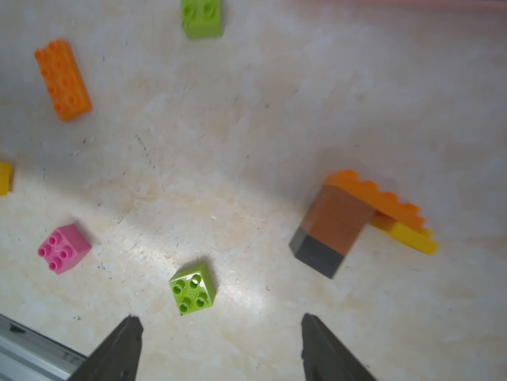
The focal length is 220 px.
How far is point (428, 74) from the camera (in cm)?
17.3
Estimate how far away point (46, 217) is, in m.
0.23
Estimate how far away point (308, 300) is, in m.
0.20
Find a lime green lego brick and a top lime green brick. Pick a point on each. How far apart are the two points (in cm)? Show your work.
Lime green lego brick: at (190, 284), depth: about 19.3 cm
Top lime green brick: at (201, 15), depth: about 17.7 cm
Offset across the image: about 20.3 cm
Depth offset = 19.3 - 17.7 = 1.6 cm
Total distance = sqrt(offset across the image^2 + depth offset^2) = sqrt(20.3^2 + 1.6^2) = 20.4 cm
